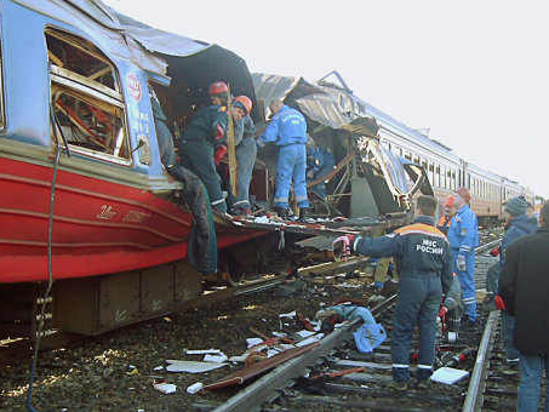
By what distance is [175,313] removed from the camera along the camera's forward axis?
6.76 m

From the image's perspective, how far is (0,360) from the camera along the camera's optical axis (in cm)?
455

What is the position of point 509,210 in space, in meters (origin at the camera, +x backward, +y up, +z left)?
(-5.56, -0.04, -2.49)

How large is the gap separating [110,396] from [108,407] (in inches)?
8.9

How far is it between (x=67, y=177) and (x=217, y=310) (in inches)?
141

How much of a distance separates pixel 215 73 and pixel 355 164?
12.3ft

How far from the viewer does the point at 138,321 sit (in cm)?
582

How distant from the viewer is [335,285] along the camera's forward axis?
9.43 metres

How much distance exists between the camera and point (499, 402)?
12.6ft

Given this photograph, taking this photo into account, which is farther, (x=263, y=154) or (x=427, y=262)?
(x=263, y=154)

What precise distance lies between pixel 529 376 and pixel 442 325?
2541mm

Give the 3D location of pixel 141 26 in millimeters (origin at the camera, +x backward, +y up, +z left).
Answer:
(-5736, 1903, 1406)

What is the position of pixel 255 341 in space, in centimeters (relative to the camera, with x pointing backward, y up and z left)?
(-549, -138, 20)

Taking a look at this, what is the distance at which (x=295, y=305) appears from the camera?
738 cm

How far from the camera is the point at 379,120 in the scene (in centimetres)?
1079

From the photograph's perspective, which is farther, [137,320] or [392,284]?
[392,284]

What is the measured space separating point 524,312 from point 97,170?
125 inches

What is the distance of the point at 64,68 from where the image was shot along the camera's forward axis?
435 centimetres

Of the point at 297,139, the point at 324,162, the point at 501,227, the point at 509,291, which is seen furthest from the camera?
the point at 501,227

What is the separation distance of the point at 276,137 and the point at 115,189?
357 centimetres

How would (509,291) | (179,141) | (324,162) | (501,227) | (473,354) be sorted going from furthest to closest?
(501,227) → (324,162) → (179,141) → (473,354) → (509,291)

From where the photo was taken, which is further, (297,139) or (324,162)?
(324,162)

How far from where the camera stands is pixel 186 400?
151 inches
